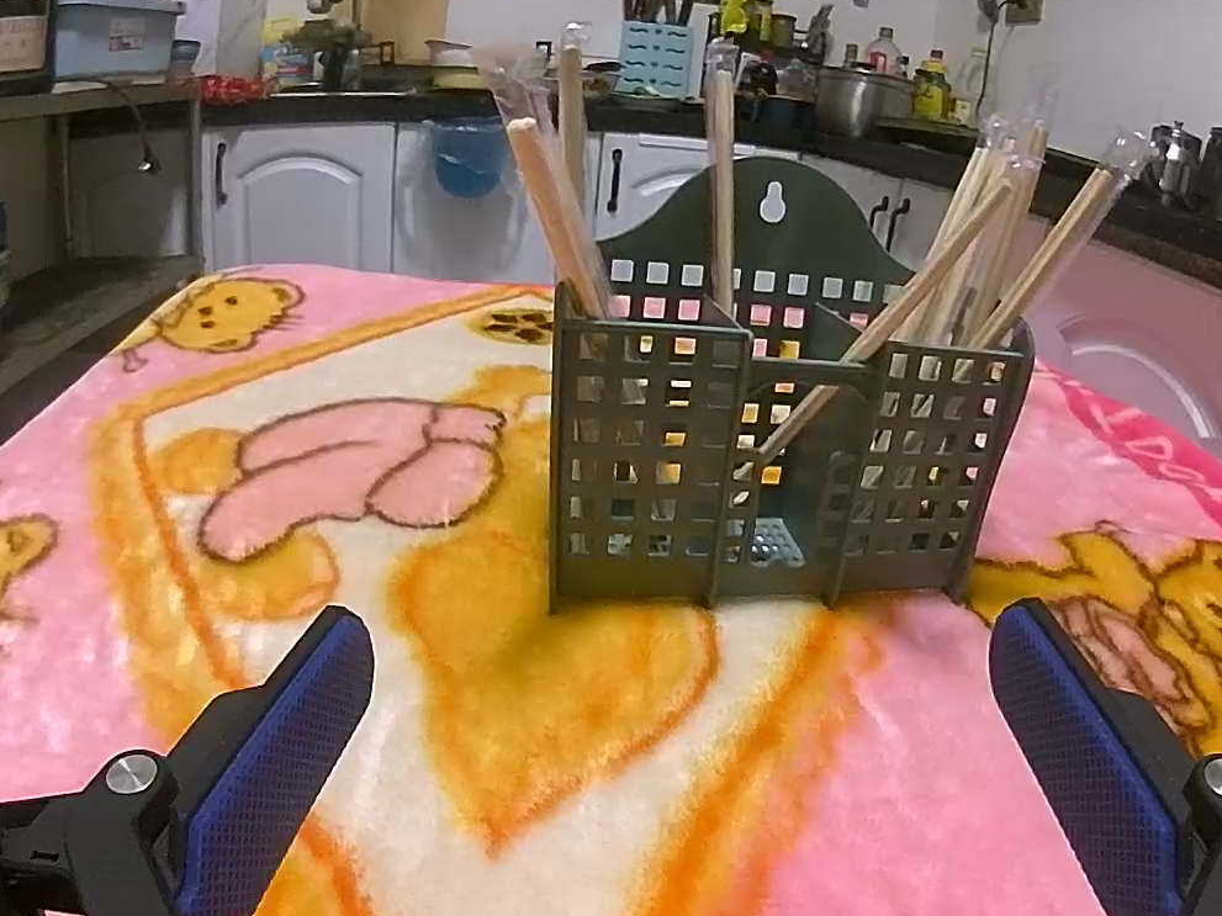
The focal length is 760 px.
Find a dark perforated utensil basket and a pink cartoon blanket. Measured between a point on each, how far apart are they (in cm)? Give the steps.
Dark perforated utensil basket: at (667, 392), depth: about 24.9 cm
Pink cartoon blanket: at (660, 893), depth: about 16.4 cm
Difference across the image: about 12.7 cm
Depth difference = 24.9 - 16.4 = 8.5 cm
Distance = sqrt(difference across the image^2 + depth difference^2) = sqrt(12.7^2 + 8.5^2) = 15.3 cm
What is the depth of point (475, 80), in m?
1.587
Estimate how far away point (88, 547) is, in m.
0.249
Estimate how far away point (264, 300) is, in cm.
57.2
